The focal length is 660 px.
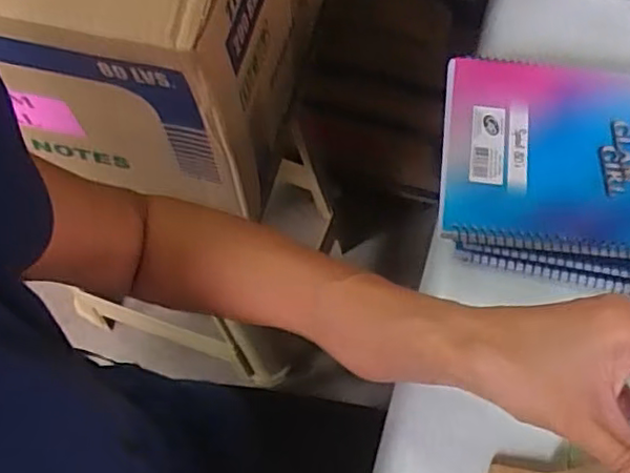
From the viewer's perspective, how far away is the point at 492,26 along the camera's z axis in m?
0.590

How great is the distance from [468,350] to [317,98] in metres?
0.808

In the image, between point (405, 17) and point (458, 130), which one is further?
point (405, 17)

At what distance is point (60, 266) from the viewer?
1.125ft

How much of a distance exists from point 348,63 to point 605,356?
0.727 meters

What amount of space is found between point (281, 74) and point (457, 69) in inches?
7.06

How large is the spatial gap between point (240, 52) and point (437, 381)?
0.907ft

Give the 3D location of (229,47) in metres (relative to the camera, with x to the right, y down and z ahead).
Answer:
(-0.057, -0.126, 0.446)

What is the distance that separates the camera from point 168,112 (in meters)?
0.492

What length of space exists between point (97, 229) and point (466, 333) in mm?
198

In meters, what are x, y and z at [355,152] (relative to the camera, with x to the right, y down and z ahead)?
(0.074, -0.150, 1.182)

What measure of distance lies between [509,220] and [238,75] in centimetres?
21.5

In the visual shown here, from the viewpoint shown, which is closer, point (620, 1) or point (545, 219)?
point (545, 219)

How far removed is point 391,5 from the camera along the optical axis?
0.810m

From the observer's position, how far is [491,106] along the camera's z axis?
47.9 cm

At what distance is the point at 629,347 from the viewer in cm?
26.4

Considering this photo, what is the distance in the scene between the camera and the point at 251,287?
1.194ft

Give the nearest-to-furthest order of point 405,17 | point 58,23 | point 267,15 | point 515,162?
point 58,23, point 515,162, point 267,15, point 405,17

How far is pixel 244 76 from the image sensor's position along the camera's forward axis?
48.5cm

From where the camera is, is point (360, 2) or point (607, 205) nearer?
point (607, 205)

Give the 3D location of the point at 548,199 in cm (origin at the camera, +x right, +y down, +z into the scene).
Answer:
(16.3, -2.6, 44.9)

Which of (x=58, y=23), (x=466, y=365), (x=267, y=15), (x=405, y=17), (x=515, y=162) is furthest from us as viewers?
(x=405, y=17)

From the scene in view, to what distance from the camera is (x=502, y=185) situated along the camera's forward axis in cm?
45.3
